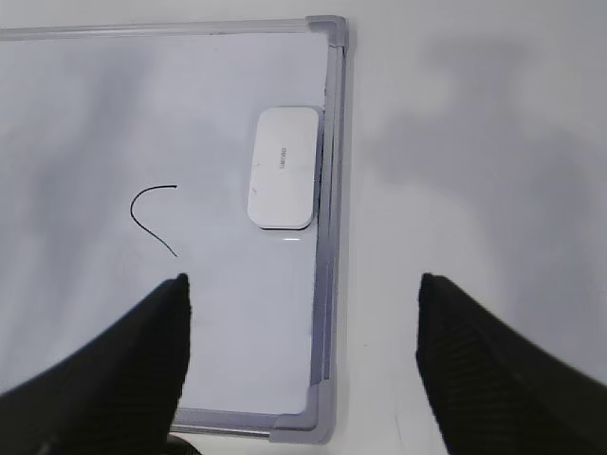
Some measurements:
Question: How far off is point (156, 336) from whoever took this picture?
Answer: About 9.4 cm.

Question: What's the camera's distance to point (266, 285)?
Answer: Looks like 42.9 cm.

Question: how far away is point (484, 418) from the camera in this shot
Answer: It's roughly 8.4 cm from the lens.

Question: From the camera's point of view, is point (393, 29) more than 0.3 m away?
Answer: Yep.

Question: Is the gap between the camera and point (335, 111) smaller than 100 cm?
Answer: Yep.

